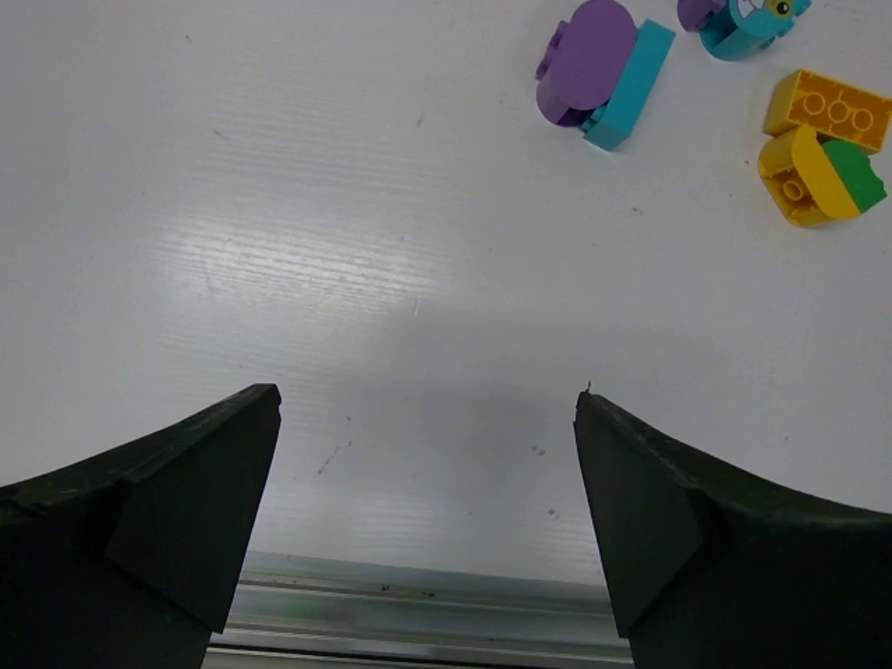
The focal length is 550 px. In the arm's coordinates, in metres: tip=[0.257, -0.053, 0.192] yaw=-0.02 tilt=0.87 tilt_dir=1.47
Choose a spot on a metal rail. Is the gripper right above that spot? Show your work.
Metal rail: pixel (417, 613)
Spot straight below the gripper: (408, 362)
Gap right in the picture ≈ 0.007 m
Gap up in the picture ≈ -0.159 m
Picture right, in the arm's axes = (cos(yaw), sin(yaw)) = (cos(-0.02), sin(-0.02)) = (1.000, -0.020)
Picture up, in the arm's axes = (-sin(yaw), cos(yaw)) = (0.020, 1.000)
Move = gap right × picture right + gap up × picture up = 0.007 × (1.000, -0.020) + (-0.159) × (0.020, 1.000) = (0.004, -0.159) m
Target = tip + move = (0.257, -0.053) + (0.004, -0.159) = (0.261, -0.212) m
Length of the move = √(0.004² + (-0.159)²) = 0.159 m
Lined up (within 0.02 m)? 0.159 ≥ 0.02, so no
